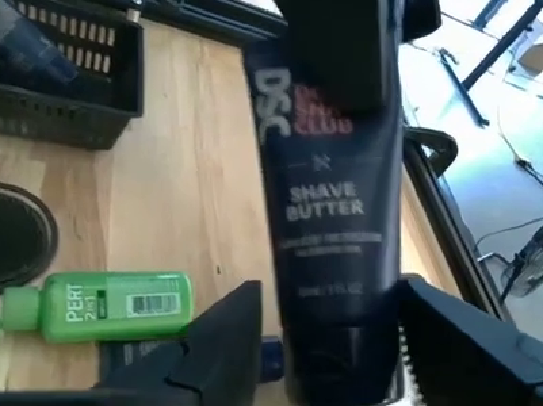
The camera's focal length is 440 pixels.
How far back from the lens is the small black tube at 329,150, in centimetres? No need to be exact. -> Looks like 9 cm.
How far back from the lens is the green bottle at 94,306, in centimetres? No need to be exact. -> Looks like 24 cm.
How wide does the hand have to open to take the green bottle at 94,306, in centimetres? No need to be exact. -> Maybe 4 cm.
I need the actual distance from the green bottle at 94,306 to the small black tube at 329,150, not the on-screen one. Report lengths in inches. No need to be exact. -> roughly 8 in
